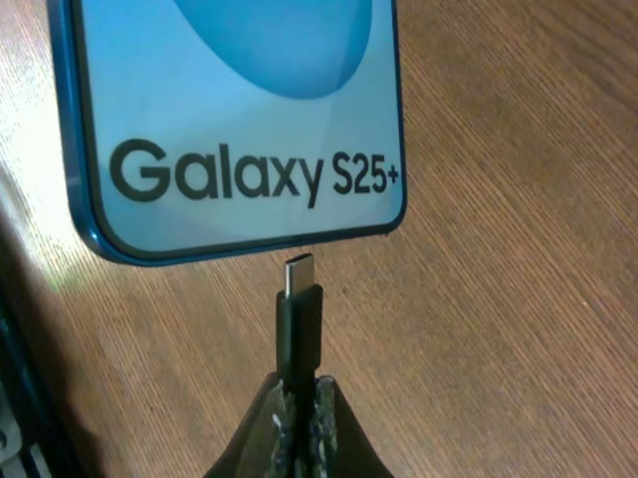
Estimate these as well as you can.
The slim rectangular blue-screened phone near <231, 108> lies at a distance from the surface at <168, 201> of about two centimetres.
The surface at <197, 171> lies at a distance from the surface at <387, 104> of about five centimetres.
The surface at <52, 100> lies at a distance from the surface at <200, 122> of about twenty-six centimetres.
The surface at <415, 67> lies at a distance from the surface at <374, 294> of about eleven centimetres.
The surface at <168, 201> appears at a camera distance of six centimetres.
